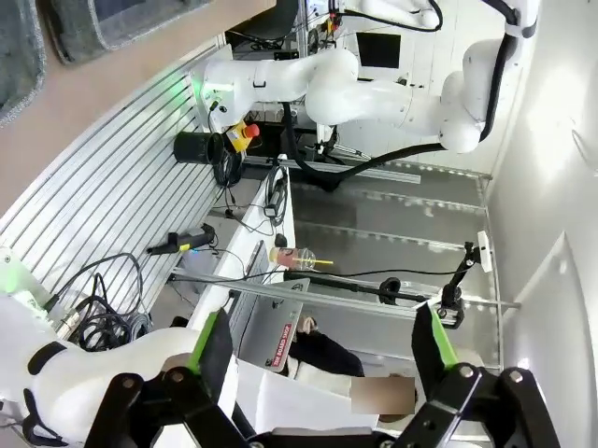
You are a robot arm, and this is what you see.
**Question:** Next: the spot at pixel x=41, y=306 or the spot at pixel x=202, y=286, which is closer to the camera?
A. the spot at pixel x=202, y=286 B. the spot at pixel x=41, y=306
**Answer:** B

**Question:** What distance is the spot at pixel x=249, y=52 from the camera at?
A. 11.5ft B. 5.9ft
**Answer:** B

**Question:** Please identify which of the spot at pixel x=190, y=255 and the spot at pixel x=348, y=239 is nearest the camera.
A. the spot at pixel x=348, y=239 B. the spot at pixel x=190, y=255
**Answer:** B

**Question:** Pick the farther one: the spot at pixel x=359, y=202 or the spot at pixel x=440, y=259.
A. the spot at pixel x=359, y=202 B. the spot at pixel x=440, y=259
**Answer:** A

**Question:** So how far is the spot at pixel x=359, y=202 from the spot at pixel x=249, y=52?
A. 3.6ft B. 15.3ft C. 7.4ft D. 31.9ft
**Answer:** C

